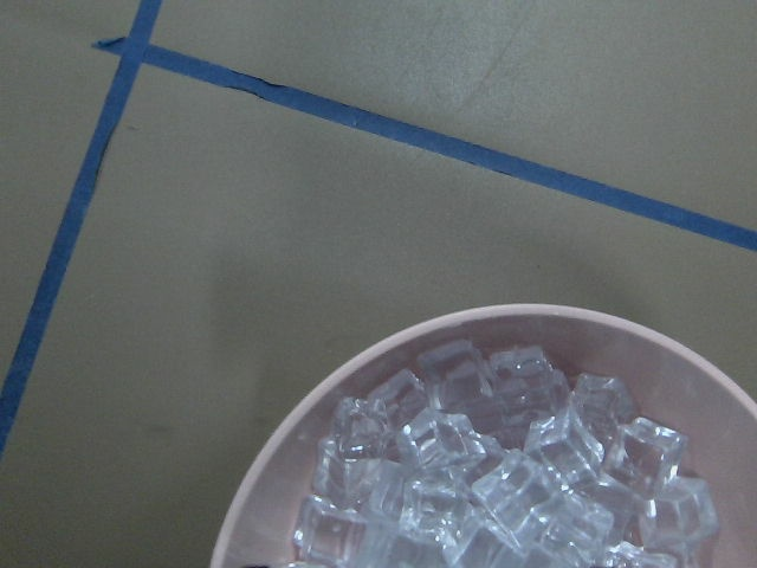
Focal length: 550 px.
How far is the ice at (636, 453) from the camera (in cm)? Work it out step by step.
Physical size ≈ 2.7 cm
Opposite edges: (613, 442), (675, 472)
Size in the image = √((675 - 613)² + (472 - 442)²) = 69 px
Distance = focal length · physical size / size in the image = 550 · 2.7 / 69 = 21.5 cm
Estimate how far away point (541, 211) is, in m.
0.276
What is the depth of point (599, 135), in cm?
28.1
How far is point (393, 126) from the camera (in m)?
0.274
